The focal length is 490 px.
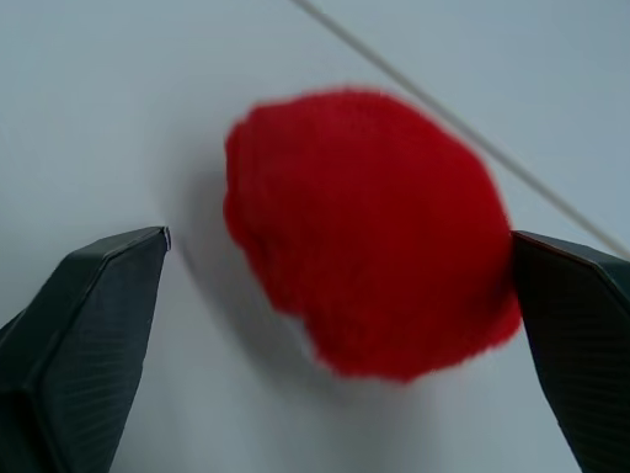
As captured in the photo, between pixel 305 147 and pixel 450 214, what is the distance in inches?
1.16

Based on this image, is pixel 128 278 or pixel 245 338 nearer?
pixel 128 278

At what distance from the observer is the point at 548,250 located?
0.08 m

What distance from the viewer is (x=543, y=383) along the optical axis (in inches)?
3.35

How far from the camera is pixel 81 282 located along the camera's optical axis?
6.5cm

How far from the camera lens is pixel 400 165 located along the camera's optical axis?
0.09 metres

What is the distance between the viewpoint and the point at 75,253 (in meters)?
0.07

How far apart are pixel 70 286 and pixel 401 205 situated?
2.21 inches

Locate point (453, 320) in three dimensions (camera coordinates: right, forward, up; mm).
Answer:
(25, 89, -15)

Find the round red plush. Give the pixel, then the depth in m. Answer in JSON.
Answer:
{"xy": [375, 232], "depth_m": 0.086}

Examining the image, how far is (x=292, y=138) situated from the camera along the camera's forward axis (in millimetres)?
90

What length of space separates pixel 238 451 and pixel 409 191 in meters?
0.06

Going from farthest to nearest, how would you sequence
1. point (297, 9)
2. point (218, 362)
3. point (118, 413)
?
point (297, 9) → point (218, 362) → point (118, 413)

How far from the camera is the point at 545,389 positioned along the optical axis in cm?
8.4

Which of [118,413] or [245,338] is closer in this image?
[118,413]

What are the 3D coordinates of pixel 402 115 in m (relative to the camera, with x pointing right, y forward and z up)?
(0.017, 0.093, 0.023)

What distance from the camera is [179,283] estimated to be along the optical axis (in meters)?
0.11
